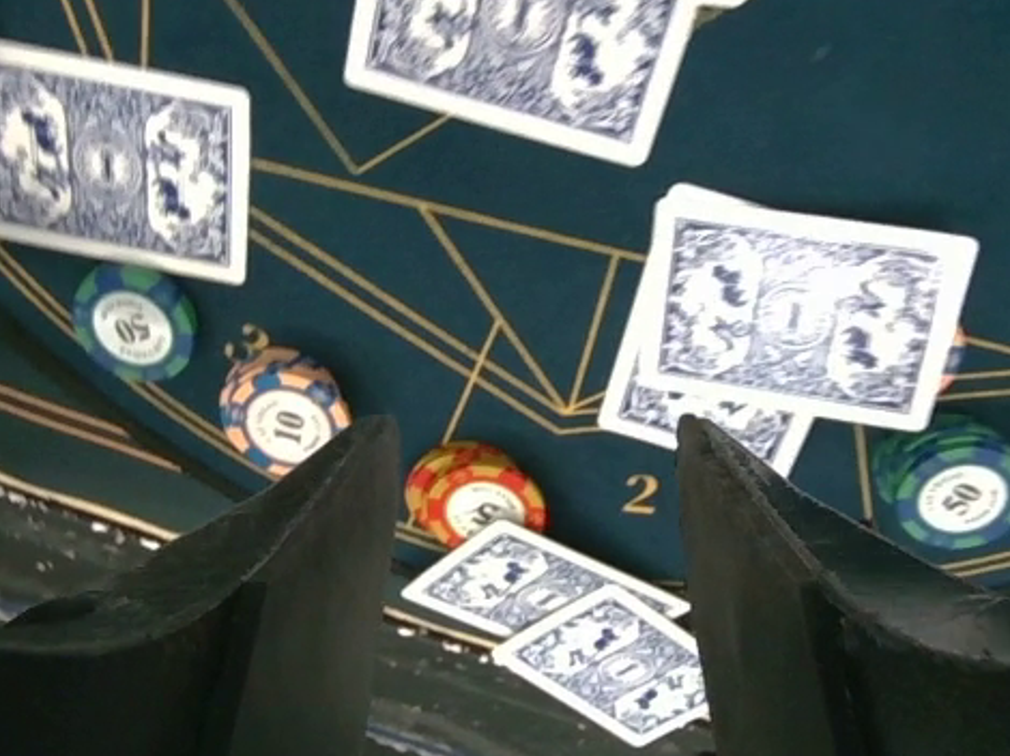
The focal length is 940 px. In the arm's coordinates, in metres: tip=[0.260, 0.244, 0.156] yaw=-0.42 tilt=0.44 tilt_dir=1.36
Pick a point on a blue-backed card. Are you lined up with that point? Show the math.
Blue-backed card: pixel (110, 144)
Going straight down, the gripper lands at: (579, 232)
Offset right in the picture ≈ -0.141 m
Offset up in the picture ≈ 0.025 m
Picture right, in the arm's axes = (cos(yaw), sin(yaw)) = (cos(-0.42), sin(-0.42)) = (0.913, -0.408)
Picture up, in the arm's axes = (-sin(yaw), cos(yaw)) = (0.408, 0.913)
Move = offset right * picture right + offset up * picture up = -0.141 * (0.913, -0.408) + 0.025 * (0.408, 0.913) = (-0.119, 0.080) m
New position = tip + move = (0.260, 0.244) + (-0.119, 0.080) = (0.141, 0.324) m
Length of the move = sqrt((-0.119)^2 + 0.080^2) = 0.143 m
Lined up (within 0.02 m)? 0.143 >= 0.02, so no
